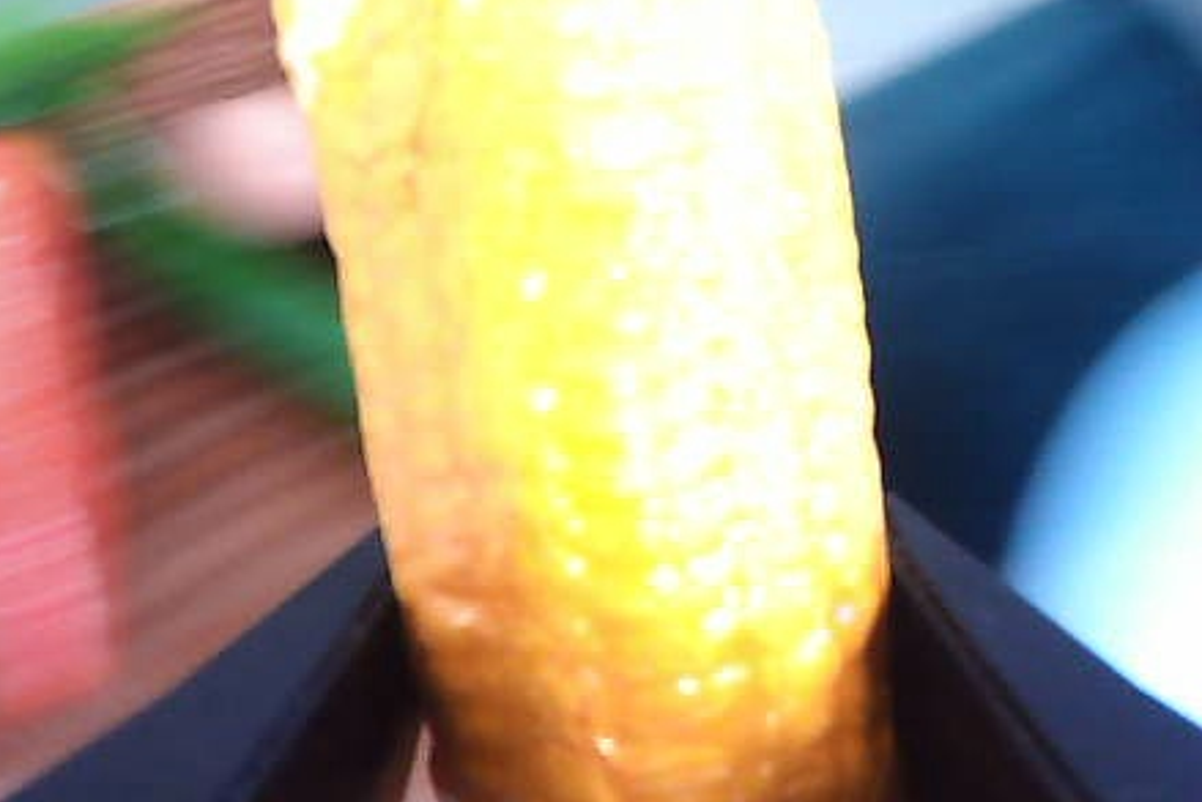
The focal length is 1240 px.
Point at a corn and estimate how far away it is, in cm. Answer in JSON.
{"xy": [581, 291], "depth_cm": 8.4}
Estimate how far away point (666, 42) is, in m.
0.09
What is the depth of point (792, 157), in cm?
9.4
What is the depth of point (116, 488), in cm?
34.1
